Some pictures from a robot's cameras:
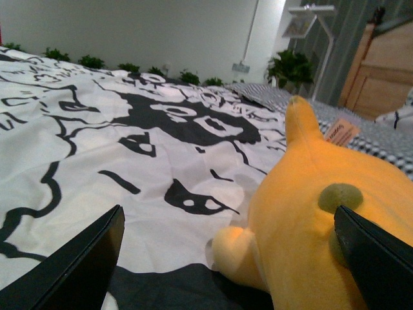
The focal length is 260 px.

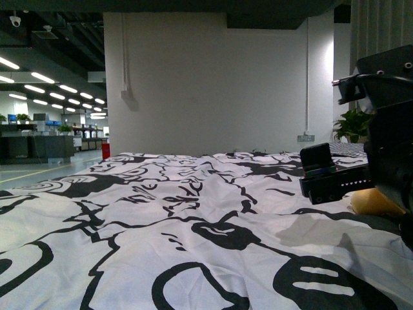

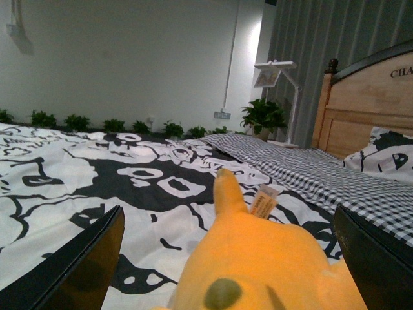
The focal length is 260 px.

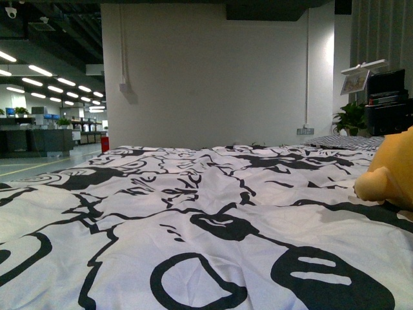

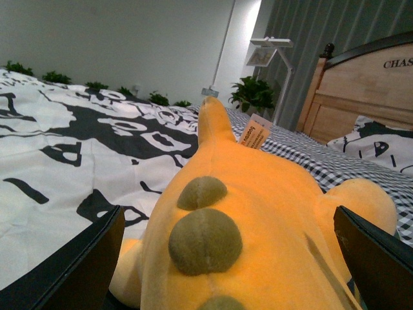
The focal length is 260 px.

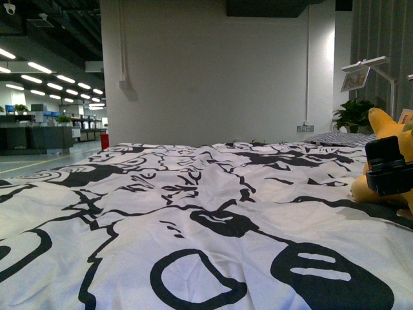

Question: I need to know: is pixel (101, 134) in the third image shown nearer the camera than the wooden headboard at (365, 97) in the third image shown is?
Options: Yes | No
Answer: Yes

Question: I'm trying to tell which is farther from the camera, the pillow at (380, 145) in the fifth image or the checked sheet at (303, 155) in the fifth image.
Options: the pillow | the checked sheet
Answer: the pillow

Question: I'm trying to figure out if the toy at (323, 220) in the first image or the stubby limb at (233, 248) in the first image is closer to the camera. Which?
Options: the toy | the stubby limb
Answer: the toy

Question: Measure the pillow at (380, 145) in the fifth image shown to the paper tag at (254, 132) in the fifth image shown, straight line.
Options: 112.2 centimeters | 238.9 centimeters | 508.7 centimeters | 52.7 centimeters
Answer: 112.2 centimeters

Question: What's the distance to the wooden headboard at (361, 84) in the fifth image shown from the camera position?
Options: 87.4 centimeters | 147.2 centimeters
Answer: 147.2 centimeters

